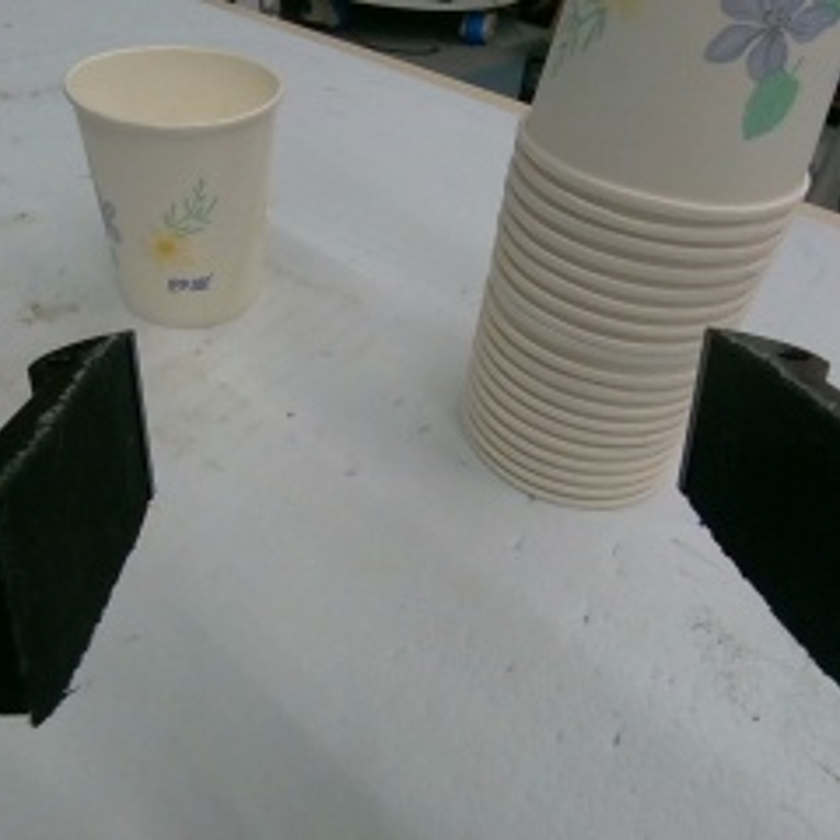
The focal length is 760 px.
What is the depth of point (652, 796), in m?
0.170
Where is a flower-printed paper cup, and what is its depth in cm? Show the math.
Position in the image: (687, 85)
Edge pixels: (537, 103), (827, 103)
Size in pixels = 827 - 537 = 290 px
True size ≈ 6.2 cm
Distance = focal length * true size / size in pixels = 760 * 6.2 / 290 = 16.2 cm
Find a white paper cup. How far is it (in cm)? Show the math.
Position in the image: (173, 103)
Edge pixels: (173, 47), (173, 323)
Size in pixels = 323 - 47 = 276 px
True size ≈ 9.9 cm
Distance = focal length * true size / size in pixels = 760 * 9.9 / 276 = 27.3 cm
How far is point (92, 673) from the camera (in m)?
0.180
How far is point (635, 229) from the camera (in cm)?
17.4
